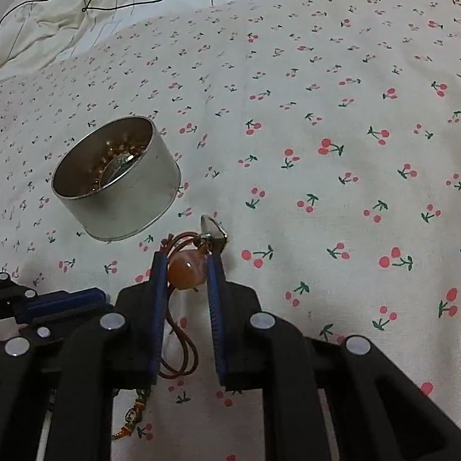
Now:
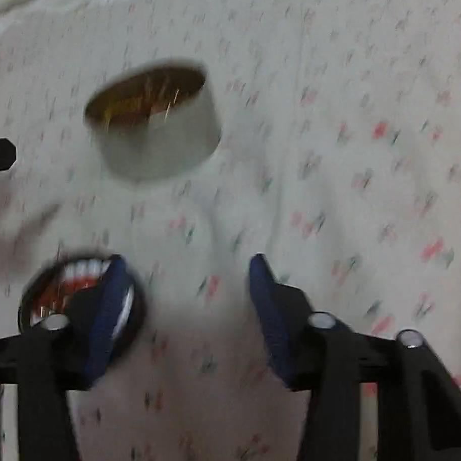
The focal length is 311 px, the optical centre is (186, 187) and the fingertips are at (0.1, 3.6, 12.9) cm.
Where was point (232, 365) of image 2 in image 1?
[203, 396]
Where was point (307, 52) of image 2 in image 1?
[252, 76]
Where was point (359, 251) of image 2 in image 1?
[312, 273]
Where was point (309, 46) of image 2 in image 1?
[253, 70]
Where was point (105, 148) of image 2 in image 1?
[78, 209]
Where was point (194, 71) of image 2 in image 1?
[148, 119]
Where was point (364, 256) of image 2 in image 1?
[317, 277]
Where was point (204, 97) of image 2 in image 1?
[158, 146]
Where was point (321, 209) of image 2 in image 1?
[272, 237]
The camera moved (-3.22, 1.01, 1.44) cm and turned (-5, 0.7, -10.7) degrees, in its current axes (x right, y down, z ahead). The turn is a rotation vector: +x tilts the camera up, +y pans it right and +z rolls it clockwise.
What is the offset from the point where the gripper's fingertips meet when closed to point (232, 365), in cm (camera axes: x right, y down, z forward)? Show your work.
Match in image 1: (203, 396)
Lens distortion: too large to triangulate
Depth by eye: about 12.5 cm
Right of the camera: about 2.1 cm
Down from the camera: about 8.2 cm
From the fingertips = (right, down, depth) - fingertips = (2.1, 8.2, 12.5) - (0.1, 3.6, 12.9) = (2.0, 4.6, -0.4) cm
Between the fingers? no
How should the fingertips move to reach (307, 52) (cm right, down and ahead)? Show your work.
Match in image 1: (252, 76)
Lens distortion: too large to triangulate
Depth by eye: about 25.5 cm
Right of the camera: about 11.3 cm
Down from the camera: about -12.7 cm
From the fingertips = (right, down, depth) - fingertips = (11.3, -12.7, 25.5) - (0.1, 3.6, 12.9) = (11.2, -16.3, 12.6) cm
Between the fingers? no
